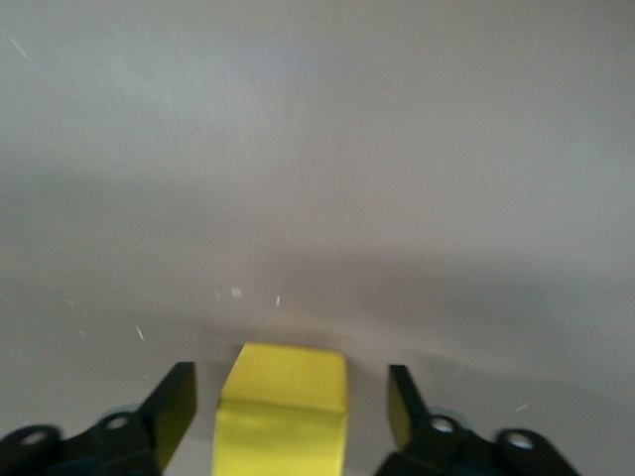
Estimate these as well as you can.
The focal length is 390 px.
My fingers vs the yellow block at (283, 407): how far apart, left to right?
Probably 0.1 in to the left.
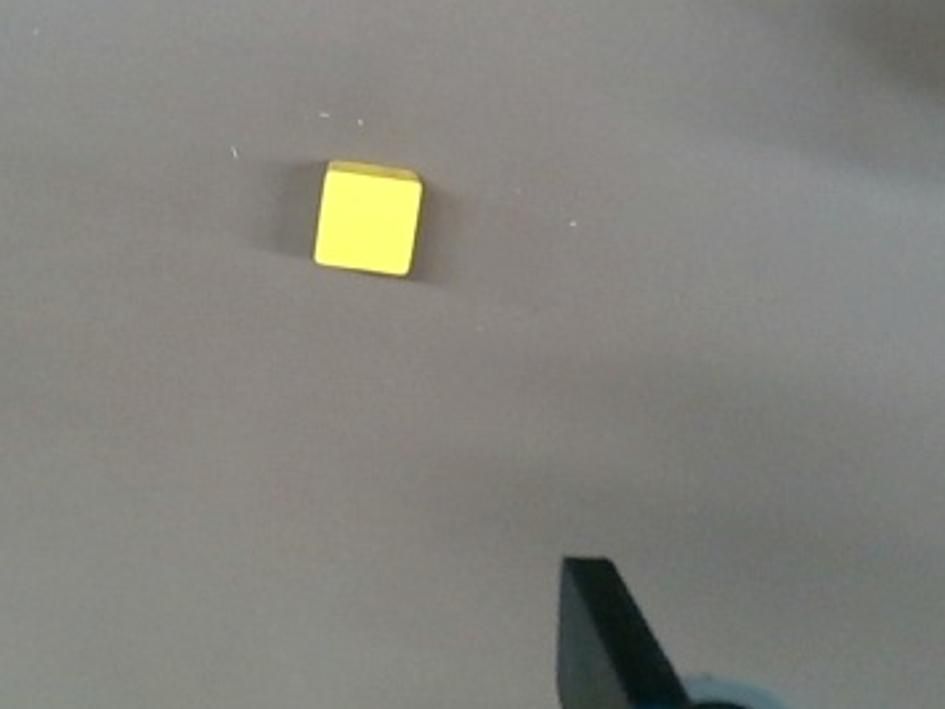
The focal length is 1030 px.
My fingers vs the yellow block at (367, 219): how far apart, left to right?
Probably 1.2 in to the right.
